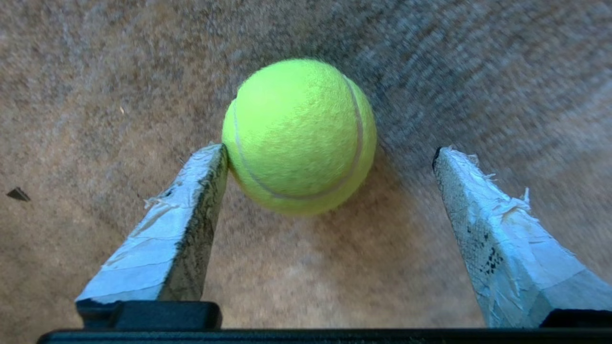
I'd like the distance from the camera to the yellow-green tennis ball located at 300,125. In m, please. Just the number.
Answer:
0.107
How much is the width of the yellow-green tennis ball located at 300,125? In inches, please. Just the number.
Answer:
2.3
